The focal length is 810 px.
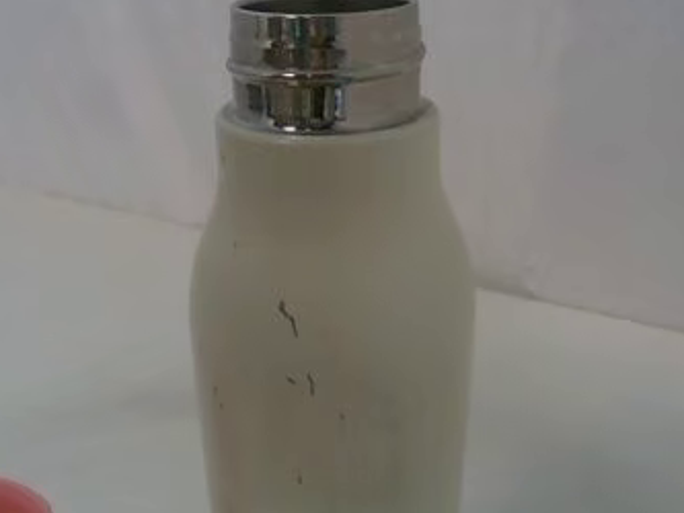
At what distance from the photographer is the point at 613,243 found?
48.5 centimetres

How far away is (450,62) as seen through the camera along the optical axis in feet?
1.603

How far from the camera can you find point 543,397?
43.5 cm

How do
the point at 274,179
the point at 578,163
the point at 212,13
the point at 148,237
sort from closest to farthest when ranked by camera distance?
the point at 274,179 → the point at 578,163 → the point at 212,13 → the point at 148,237

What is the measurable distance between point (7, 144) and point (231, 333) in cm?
61.0

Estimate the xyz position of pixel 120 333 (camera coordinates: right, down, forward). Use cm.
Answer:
(-14.1, 4.9, 50.7)

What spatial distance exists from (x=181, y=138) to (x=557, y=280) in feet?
0.962

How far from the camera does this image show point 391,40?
0.162 m

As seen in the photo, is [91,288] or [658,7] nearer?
[658,7]

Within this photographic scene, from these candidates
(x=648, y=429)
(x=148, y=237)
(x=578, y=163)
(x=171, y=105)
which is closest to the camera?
(x=648, y=429)

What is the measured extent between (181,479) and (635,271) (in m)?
0.290

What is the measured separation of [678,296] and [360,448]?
36.2 cm

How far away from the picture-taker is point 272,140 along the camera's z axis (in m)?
0.161

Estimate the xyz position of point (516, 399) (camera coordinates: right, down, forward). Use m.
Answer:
(0.093, 0.077, 0.433)

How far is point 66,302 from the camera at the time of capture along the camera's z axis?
54.8 centimetres

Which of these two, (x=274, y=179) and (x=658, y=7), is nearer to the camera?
(x=274, y=179)

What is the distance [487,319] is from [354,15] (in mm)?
379

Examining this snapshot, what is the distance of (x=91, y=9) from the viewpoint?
60.2 cm

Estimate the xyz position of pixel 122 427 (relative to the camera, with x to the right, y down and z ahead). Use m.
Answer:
(-0.115, 0.089, 0.413)

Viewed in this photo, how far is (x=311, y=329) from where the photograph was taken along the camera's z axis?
16.6cm

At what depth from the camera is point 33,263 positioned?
1.993ft

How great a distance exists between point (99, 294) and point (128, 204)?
0.129 m

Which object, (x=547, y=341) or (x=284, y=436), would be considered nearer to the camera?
(x=284, y=436)
